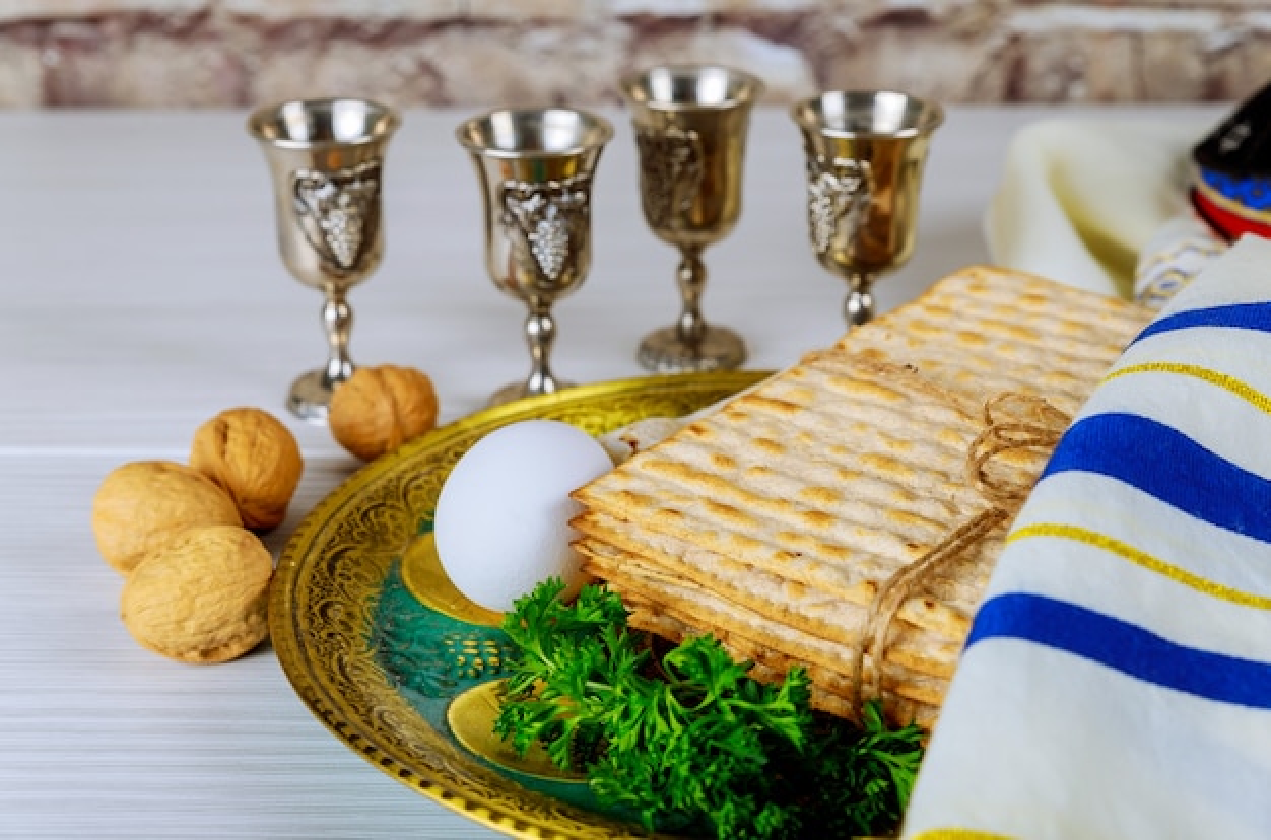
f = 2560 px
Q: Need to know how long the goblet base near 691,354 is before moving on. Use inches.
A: 1.6 in
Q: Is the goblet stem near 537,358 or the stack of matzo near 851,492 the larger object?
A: the stack of matzo
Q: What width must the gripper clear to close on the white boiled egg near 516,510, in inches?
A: 1.9 in
